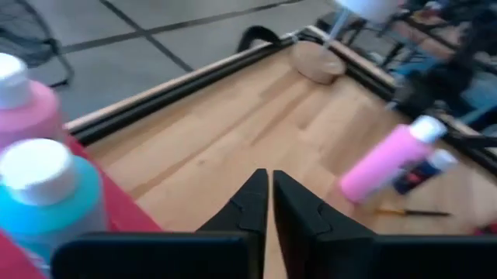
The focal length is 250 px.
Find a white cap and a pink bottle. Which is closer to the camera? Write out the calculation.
White cap: pixel (36, 163), depth ≈ 12.1 cm
Pink bottle: pixel (404, 148), depth ≈ 31.2 cm
Comparison: 12.1 < 31.2
Closer: white cap
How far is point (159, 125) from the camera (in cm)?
36.4
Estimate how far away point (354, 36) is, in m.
2.600
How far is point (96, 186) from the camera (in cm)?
14.6
